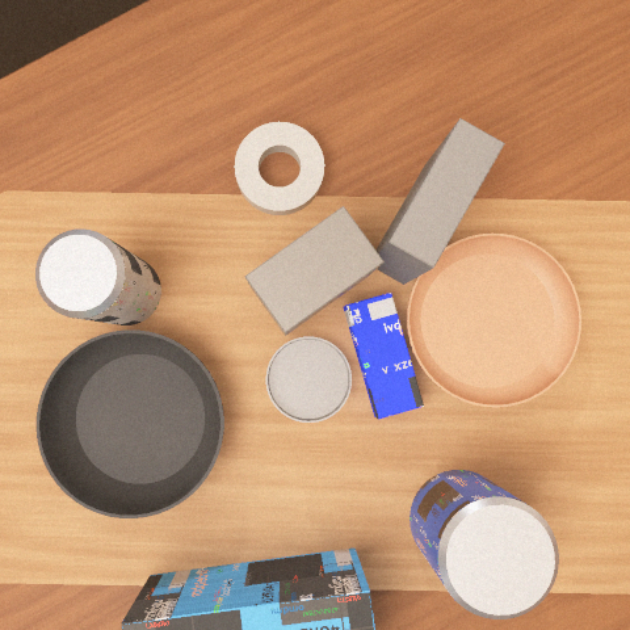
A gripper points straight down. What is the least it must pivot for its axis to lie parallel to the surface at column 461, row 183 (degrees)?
90°
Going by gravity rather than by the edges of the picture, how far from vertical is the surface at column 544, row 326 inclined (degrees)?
90°
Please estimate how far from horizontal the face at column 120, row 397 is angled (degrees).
0°
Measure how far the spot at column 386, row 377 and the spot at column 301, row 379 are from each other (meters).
0.066 m
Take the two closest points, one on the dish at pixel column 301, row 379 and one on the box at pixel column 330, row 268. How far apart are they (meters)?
0.005 m
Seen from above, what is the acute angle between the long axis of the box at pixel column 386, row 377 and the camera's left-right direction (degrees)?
74°
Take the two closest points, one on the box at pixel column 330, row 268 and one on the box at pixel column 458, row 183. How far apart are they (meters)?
0.007 m
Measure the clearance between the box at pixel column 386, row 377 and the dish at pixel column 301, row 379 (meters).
0.008 m
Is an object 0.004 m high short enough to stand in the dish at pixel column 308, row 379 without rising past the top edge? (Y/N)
Y
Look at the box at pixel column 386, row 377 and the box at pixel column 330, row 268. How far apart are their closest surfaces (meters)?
0.008 m
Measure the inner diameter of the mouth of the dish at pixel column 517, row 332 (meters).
0.125 m
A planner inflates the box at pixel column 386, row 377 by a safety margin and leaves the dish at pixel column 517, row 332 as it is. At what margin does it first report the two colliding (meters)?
0.003 m
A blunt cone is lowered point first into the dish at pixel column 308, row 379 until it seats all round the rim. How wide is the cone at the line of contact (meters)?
0.062 m
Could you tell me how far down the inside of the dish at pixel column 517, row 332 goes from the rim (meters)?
0.017 m
